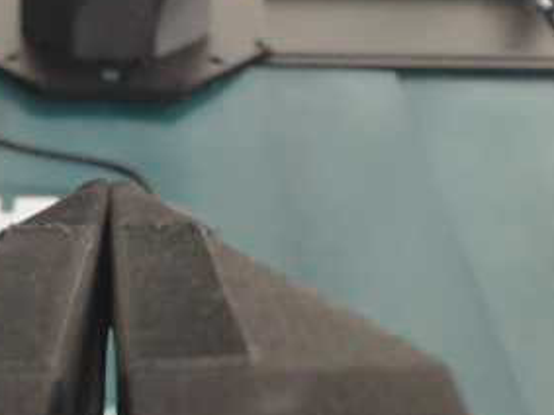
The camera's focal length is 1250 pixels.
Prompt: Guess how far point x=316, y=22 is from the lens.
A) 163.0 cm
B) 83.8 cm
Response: B

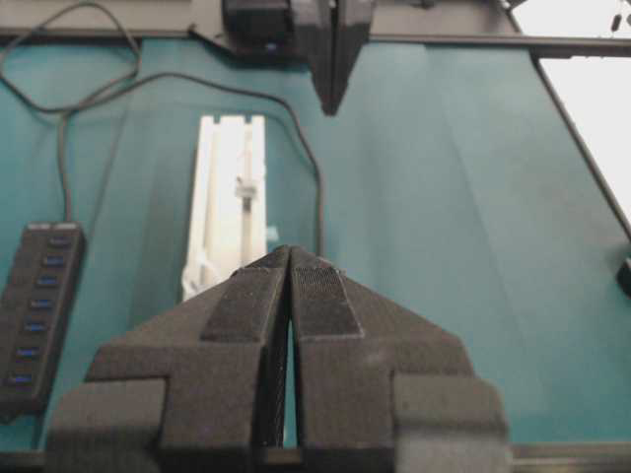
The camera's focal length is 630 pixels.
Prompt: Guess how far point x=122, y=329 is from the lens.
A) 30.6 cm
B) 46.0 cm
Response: B

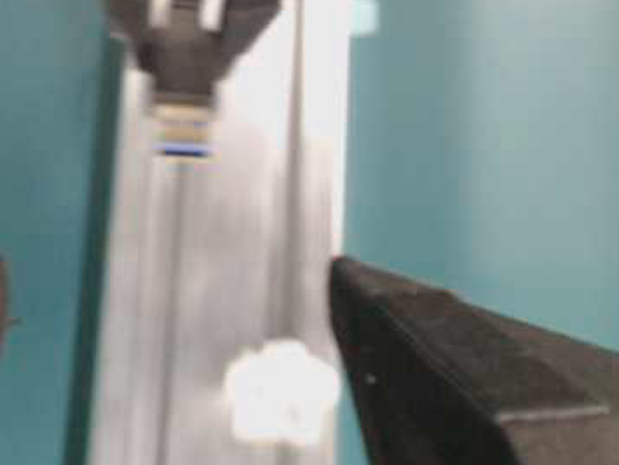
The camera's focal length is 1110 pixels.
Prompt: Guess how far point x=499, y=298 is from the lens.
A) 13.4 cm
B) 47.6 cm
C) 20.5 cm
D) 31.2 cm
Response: D

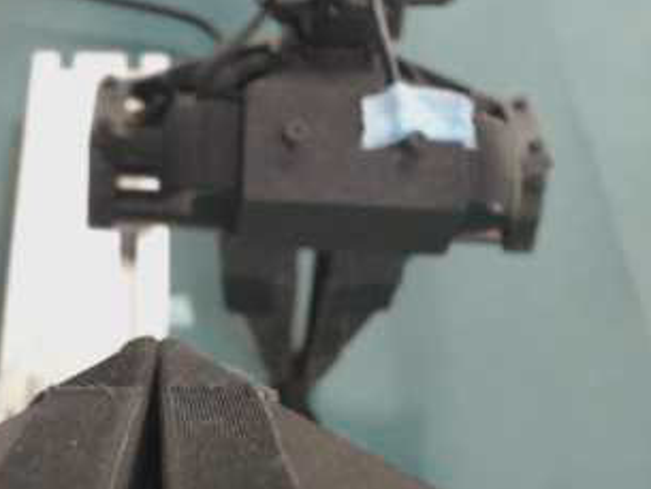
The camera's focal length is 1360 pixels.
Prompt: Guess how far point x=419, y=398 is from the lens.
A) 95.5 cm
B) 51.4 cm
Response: B

